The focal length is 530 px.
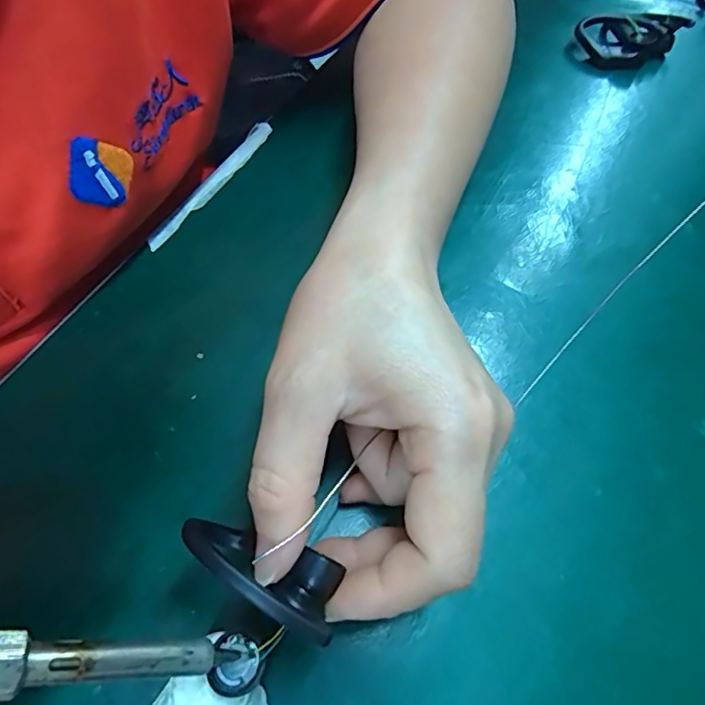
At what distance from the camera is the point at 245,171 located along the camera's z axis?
27.9 centimetres

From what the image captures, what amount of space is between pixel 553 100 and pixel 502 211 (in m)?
0.105

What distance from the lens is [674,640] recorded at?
19.1cm

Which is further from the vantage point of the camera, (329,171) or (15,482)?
(329,171)

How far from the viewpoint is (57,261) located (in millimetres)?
210

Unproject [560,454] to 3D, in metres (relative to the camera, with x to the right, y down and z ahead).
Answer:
(0.084, 0.041, 0.220)

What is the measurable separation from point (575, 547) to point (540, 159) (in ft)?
0.667

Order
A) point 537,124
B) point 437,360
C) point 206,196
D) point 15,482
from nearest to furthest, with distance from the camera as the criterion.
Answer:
1. point 437,360
2. point 15,482
3. point 206,196
4. point 537,124

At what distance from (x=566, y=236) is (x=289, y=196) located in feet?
0.480

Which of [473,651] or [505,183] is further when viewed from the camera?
[505,183]

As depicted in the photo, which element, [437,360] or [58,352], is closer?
[437,360]

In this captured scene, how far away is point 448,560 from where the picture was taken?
0.444 feet

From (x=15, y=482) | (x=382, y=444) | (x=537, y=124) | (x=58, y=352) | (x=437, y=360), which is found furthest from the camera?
(x=537, y=124)

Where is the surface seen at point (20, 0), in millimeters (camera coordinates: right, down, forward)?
(-110, -117, 165)

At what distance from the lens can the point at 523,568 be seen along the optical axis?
197 mm

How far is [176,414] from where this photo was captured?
8.48 inches

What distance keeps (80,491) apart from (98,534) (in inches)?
0.72

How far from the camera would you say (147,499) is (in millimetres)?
202

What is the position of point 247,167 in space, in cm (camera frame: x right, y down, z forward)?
(-5.7, -10.0, 27.8)

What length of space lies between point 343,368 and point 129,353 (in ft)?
0.394

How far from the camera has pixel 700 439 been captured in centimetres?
22.6

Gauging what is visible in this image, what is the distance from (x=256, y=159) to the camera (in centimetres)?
28.3

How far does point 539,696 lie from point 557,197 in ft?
0.742
